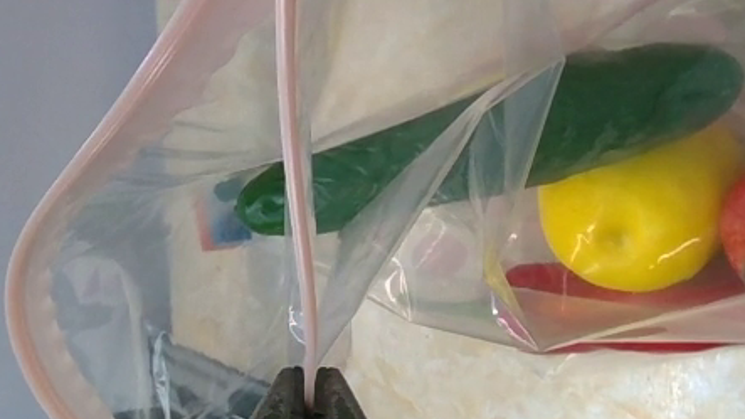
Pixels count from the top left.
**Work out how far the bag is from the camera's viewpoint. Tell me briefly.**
10 inches, roughly.

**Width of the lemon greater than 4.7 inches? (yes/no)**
No.

